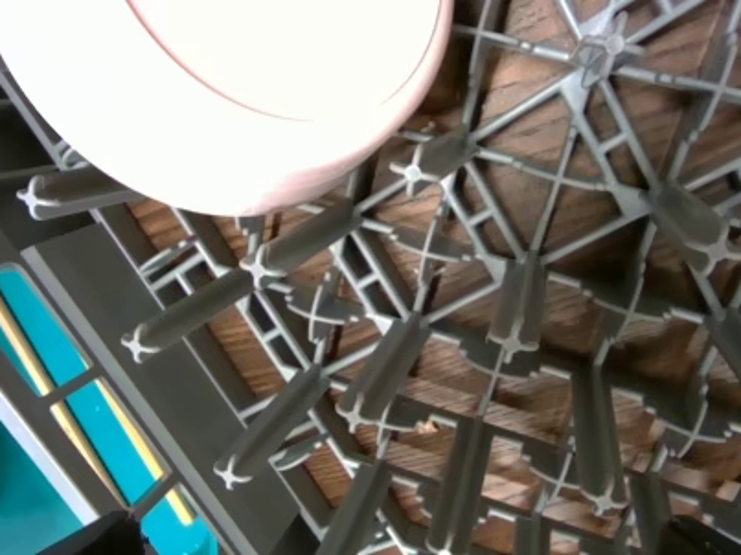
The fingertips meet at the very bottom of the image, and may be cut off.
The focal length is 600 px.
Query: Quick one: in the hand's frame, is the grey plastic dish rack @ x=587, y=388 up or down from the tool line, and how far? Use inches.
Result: Down by 1.6in.
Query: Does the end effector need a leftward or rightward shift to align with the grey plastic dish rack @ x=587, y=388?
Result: Right.
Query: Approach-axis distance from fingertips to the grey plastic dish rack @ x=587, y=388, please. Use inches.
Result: Approximately 4.8in.
